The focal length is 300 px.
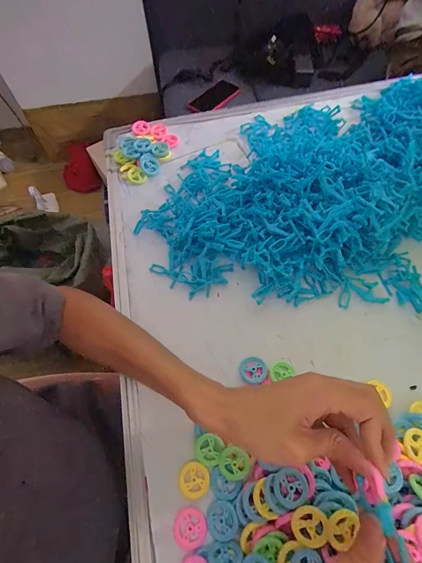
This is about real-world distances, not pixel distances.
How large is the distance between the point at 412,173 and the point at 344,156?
8.7 cm

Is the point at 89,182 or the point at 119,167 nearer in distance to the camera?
the point at 119,167

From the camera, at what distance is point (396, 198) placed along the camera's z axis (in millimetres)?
356

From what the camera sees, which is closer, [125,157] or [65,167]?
[125,157]

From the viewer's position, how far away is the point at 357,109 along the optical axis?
0.518 meters

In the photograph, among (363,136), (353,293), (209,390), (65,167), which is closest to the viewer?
(209,390)

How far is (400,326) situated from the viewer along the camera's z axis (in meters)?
0.355

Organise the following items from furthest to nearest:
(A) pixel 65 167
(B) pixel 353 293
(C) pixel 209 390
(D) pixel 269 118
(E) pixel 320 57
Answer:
(A) pixel 65 167, (E) pixel 320 57, (D) pixel 269 118, (B) pixel 353 293, (C) pixel 209 390

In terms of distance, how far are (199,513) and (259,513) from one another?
0.058 m

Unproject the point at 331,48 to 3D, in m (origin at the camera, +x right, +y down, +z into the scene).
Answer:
(0.366, -0.709, 0.913)

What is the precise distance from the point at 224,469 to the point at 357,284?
256 mm

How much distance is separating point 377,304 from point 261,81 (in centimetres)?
91.7

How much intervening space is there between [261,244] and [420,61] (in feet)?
2.625

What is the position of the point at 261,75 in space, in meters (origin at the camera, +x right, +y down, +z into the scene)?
(0.161, -0.654, 0.955)

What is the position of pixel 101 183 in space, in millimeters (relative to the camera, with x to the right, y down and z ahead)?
(-455, -408, 1252)

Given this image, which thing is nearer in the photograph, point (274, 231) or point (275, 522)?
point (275, 522)

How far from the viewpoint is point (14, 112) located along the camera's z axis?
1.139m

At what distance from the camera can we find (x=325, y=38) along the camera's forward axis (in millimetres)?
896

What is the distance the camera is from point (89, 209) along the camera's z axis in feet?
4.320

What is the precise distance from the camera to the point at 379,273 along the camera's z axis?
374 mm

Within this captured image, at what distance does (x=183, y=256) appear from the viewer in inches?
15.55

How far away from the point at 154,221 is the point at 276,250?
0.176 metres

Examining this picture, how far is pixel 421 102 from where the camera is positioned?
0.469 m
